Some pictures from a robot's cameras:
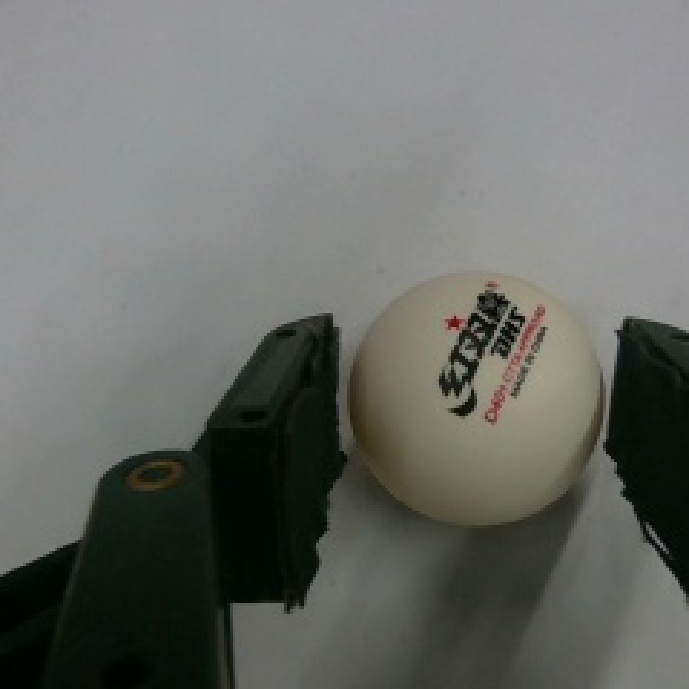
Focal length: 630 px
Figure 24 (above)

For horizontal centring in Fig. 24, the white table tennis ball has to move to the left.
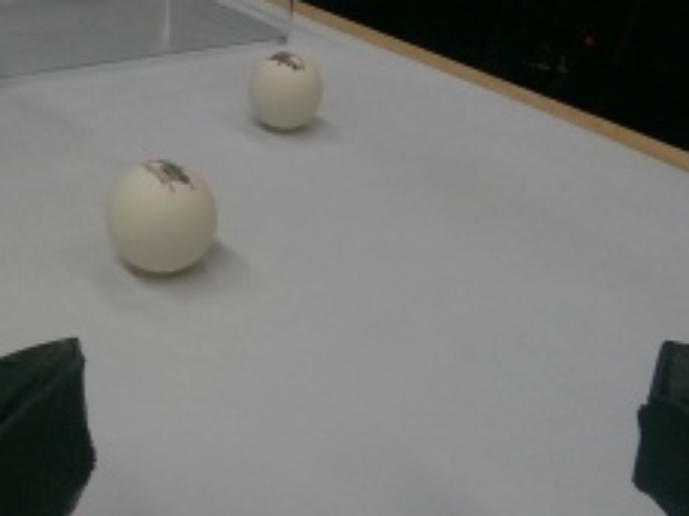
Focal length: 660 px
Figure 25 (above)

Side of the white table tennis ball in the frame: left.
